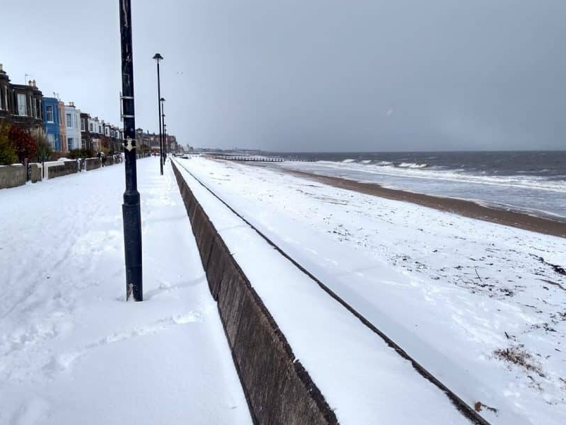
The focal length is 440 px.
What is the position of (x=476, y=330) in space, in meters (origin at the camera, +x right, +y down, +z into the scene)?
(2.34, 1.43, 5.30)

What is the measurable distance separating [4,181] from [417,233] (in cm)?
1704

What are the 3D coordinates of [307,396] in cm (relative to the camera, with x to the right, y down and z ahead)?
(14, 103, 242)

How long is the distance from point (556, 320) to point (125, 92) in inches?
251

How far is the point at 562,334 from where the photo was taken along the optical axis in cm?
544

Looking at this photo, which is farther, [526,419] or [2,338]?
[2,338]

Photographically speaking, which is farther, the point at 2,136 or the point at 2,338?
the point at 2,136

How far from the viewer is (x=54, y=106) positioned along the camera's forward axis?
5201 cm

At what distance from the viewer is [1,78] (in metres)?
37.2

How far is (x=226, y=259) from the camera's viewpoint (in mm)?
5639

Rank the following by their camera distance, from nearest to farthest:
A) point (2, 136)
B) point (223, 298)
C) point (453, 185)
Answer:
point (223, 298) < point (2, 136) < point (453, 185)

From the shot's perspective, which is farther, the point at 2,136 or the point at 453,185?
the point at 453,185

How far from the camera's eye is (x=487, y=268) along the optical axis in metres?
8.69

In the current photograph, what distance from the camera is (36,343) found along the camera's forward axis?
14.3 ft

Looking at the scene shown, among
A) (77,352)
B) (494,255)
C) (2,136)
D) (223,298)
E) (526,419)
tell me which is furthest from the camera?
(2,136)

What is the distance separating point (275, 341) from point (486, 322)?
11.9 feet

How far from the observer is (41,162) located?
83.3ft

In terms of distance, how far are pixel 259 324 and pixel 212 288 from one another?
2.49 metres

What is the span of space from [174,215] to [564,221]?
15.9 meters

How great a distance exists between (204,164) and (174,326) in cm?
5271

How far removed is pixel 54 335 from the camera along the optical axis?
456cm

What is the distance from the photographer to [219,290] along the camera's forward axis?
5.57 metres

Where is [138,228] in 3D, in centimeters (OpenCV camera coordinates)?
(-179, 20, 539)
